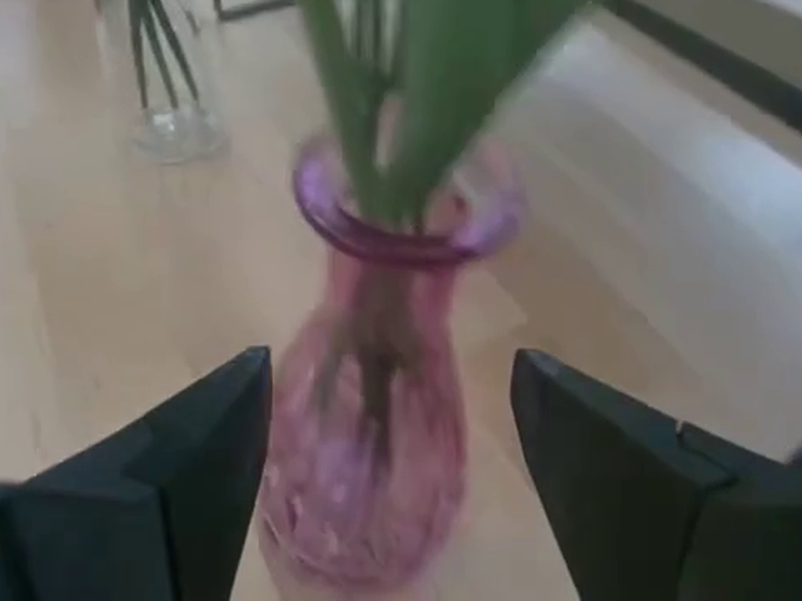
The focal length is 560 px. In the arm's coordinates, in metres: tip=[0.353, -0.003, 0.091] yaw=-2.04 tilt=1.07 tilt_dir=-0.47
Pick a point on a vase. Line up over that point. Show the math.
Vase: at (151, 37)
Spot straight below the gripper: (393, 380)
Offset right in the picture: about -0.105 m
Offset up in the picture: about 0.219 m
Picture right, in the arm's axes = (cos(yaw), sin(yaw)) = (cos(-2.04), sin(-2.04)) = (-0.452, -0.892)
Picture up, in the arm's axes = (-sin(yaw), cos(yaw)) = (0.892, -0.452)
Move = offset right * picture right + offset up * picture up = -0.105 * (-0.452, -0.892) + 0.219 * (0.892, -0.452) = (0.243, -0.005) m
Goal = tip + move = (0.353, -0.003) + (0.243, -0.005) = (0.596, -0.008) m
Distance to move = sqrt(0.243^2 + (-0.005)^2) = 0.243 m
Lined up before moving (within 0.02 m)? 0.243 >= 0.02, so no
